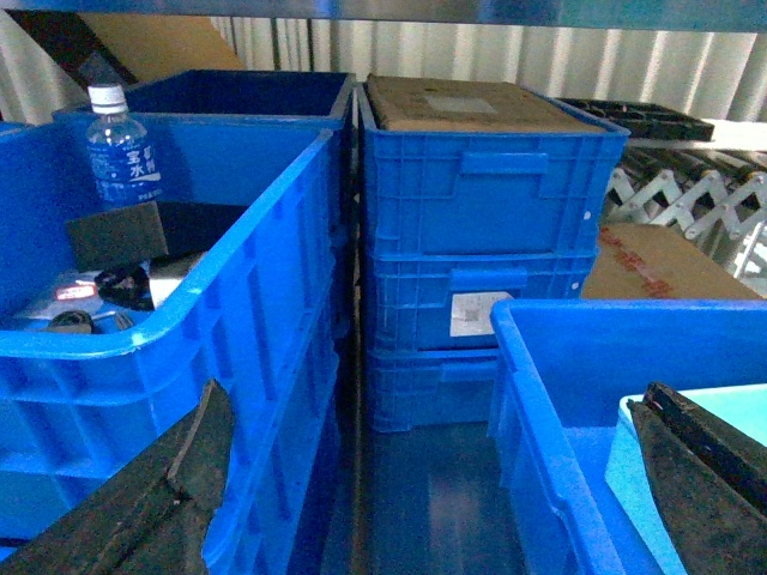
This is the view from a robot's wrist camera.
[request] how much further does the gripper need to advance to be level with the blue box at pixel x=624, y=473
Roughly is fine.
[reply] 9 in
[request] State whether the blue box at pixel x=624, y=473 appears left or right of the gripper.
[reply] right
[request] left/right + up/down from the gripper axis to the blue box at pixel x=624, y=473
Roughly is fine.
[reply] 8 in right, 12 in down
